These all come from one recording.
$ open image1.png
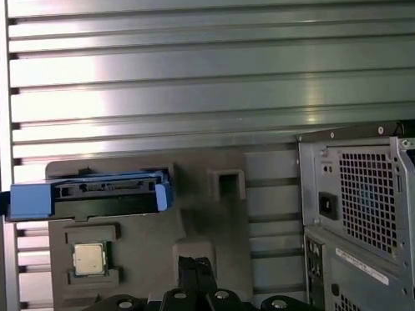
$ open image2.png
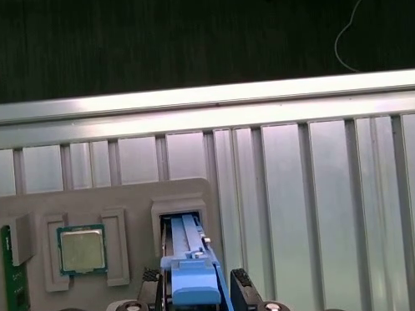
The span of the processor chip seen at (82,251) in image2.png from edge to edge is 3.5cm.
